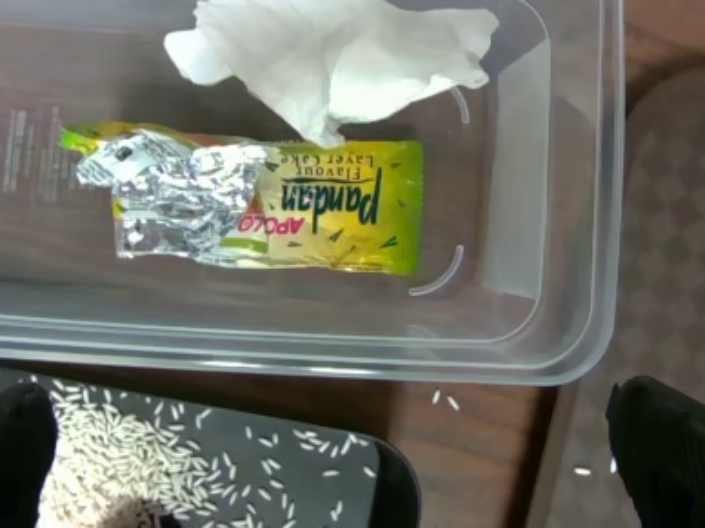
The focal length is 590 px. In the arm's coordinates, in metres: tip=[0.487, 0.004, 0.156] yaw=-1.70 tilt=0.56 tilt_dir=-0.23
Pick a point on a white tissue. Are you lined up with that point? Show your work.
White tissue: at (338, 57)
Where the gripper would land: (314, 351)
Offset right in the image ≈ 0.008 m
Offset up in the image ≈ 0.096 m
Image right, in the arm's axes = (cos(yaw), sin(yaw)) = (cos(-1.70), sin(-1.70)) = (-0.129, -0.992)
Image up, in the arm's axes = (-sin(yaw), cos(yaw)) = (0.992, -0.129)
Move = offset right * image right + offset up * image up = 0.008 * (-0.129, -0.992) + 0.096 * (0.992, -0.129) = (0.094, -0.020) m
Goal = tip + move = (0.487, 0.004) + (0.094, -0.020) = (0.581, -0.016) m
Length of the move = sqrt(0.094^2 + (-0.020)^2) = 0.096 m
Lined up (within 0.02 m)? 0.096 >= 0.02, so no
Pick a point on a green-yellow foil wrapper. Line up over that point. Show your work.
Green-yellow foil wrapper: at (331, 218)
Where the gripper would land: (314, 351)
Offset right in the image ≈ 0.009 m
Offset up in the image ≈ 0.042 m
Image right, in the arm's axes = (cos(yaw), sin(yaw)) = (cos(-1.70), sin(-1.70)) = (-0.129, -0.992)
Image up, in the arm's axes = (-sin(yaw), cos(yaw)) = (0.992, -0.129)
Move = offset right * image right + offset up * image up = 0.009 * (-0.129, -0.992) + 0.042 * (0.992, -0.129) = (0.041, -0.014) m
Goal = tip + move = (0.487, 0.004) + (0.041, -0.014) = (0.528, -0.010) m
Length of the move = sqrt(0.041^2 + (-0.014)^2) = 0.043 m
Already lined up (within 0.02 m)? 0.043 >= 0.02, so no
